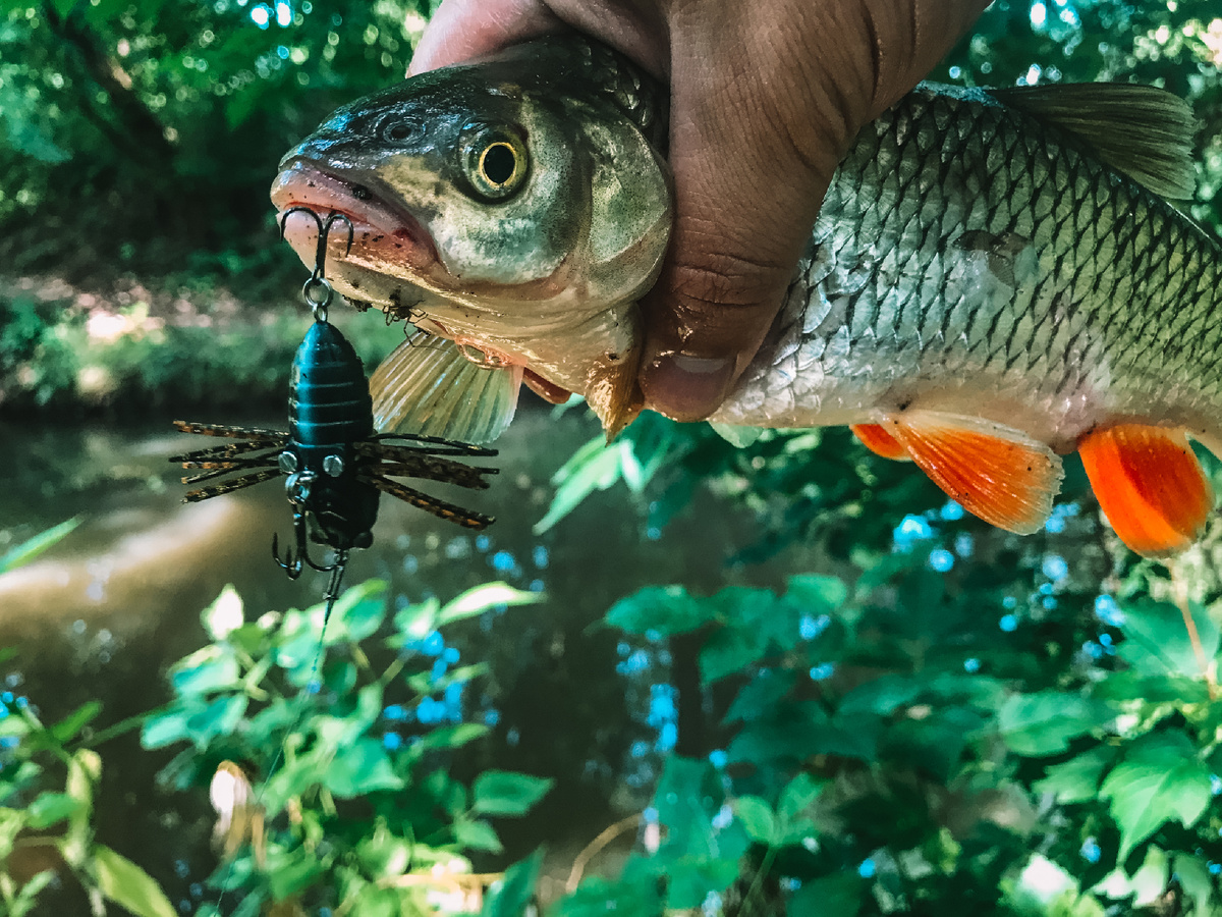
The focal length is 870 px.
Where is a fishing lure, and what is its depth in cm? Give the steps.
Location: (331, 448)
Endpoints: (283, 214), (372, 540)
Size in the image = sqrt((372 - 283)^2 + (540 - 214)^2) = 338 px
True size: about 5.4 cm
Distance = focal length * true size / size in the image = 870 * 5.4 / 338 = 13.9 cm
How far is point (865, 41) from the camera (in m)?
0.150
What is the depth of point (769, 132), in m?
0.154
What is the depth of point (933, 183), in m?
0.191
